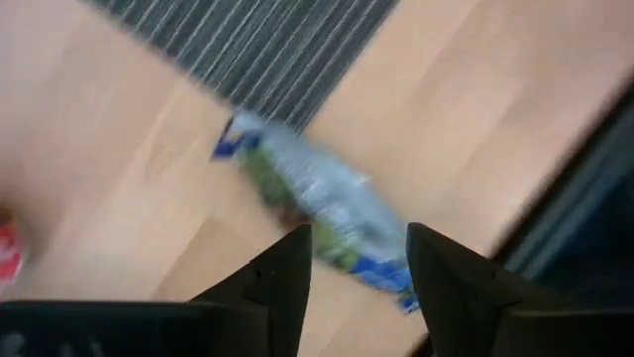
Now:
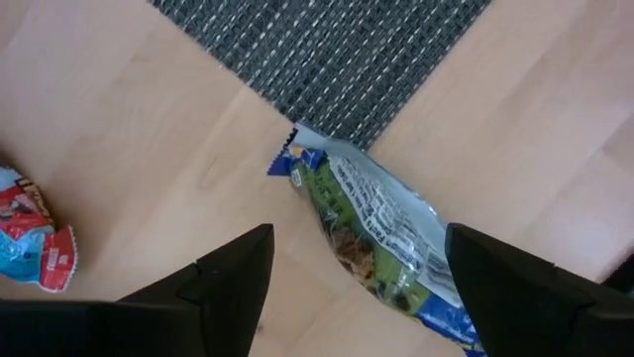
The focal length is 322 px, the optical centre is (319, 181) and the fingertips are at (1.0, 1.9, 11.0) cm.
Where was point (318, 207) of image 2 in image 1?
[259, 185]
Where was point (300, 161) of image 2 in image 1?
[242, 142]
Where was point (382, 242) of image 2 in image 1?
[318, 213]
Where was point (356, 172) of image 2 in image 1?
[291, 154]
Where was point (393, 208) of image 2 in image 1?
[326, 184]
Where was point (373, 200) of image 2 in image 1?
[308, 178]
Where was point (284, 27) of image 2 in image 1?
[220, 17]
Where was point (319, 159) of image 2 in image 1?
[258, 143]
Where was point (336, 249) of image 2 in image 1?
[277, 221]
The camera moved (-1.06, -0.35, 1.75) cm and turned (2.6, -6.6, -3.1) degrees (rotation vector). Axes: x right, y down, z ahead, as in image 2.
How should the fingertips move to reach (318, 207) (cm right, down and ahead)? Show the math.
Same point in image 1: (259, 185)
Lens distortion: small
With the camera's turn undone = (259, 185) rotated by (-2.6, 6.6, 3.1) degrees = (296, 197)
Shift in x = 296 - 318 = -22 px
Pixels from centre = 296 - 319 = -23 px
Depth = (focal length * move right - pixels from centre * move ahead) / shift = (322 * (-1.06) - (-23) * 1.75) / (-22) = (-341.32 - (-40.25)) / (-22) = -301.07 / (-22) = 13.7 cm
Right of the camera = (x - centre x) * depth / focal length = (318 - 319) * 13.7 / 322 = 0.0 cm
Down from the camera = (y - centre y) * depth / focal length = (207 - 181) * 13.7 / 322 = 1.1 cm
From the fingertips = (right, down, depth) - fingertips = (0.0, 1.1, 13.7) - (1.0, 1.9, 11.0) = (-1.0, -0.8, 2.7) cm
Would the fingertips close on that exact spot? no
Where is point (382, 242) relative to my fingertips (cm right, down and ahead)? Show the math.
Same point in image 1: (318, 213)
Lens distortion: small
With the camera's turn undone = (318, 213) rotated by (-2.6, 6.6, 3.1) degrees = (353, 229)
Shift in x = 353 - 382 = -29 px
Pixels from centre = 353 - 319 = 34 px
Depth = (focal length * move right - pixels from centre * move ahead) / shift = (322 * (-1.06) - 34 * 1.75) / (-29) = (-341.32 - 59.5) / (-29) = -400.82 / (-29) = 13.8 cm
Right of the camera = (x - centre x) * depth / focal length = (382 - 319) * 13.8 / 322 = 2.7 cm
Down from the camera = (y - centre y) * depth / focal length = (242 - 181) * 13.8 / 322 = 2.6 cm
From the fingertips = (right, down, depth) - fingertips = (2.7, 2.6, 13.8) - (1.0, 1.9, 11.0) = (1.7, 0.7, 2.8) cm
Would the fingertips close on that exact spot? no
